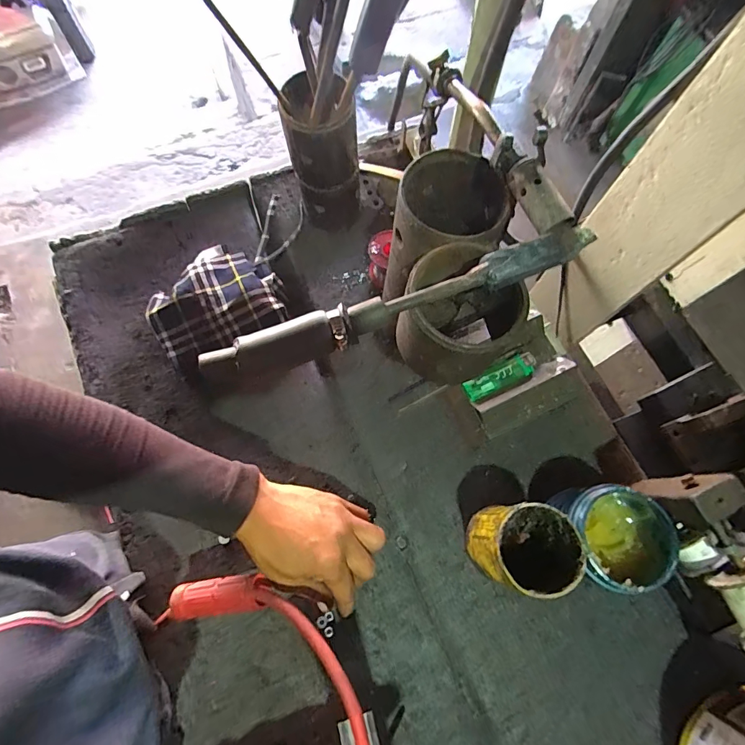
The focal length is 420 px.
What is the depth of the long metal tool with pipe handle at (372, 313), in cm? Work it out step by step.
Edges: (210, 372), (595, 235)
Actual size ~ 27.5 cm
Apparent size = sqrt((595 - 210)**2 + (372 - 235)**2) = 409 px
Distance = focal length * actual size / apparent size = 420 * 27.5 / 409 = 28.2 cm
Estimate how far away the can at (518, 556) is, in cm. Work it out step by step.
Edges: (465, 550), (583, 550)
Actual size ~ 11.4 cm
Apparent size = 583 - 465 = 118 px
Distance = focal length * actual size / apparent size = 420 * 11.4 / 118 = 40.6 cm
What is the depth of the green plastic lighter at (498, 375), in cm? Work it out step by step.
Edges: (465, 394), (534, 361)
Actual size ~ 7.9 cm
Apparent size = sqrt((534 - 465)**2 + (394 - 361)**2) = 76 px
Distance = focal length * actual size / apparent size = 420 * 7.9 / 76 = 43.7 cm
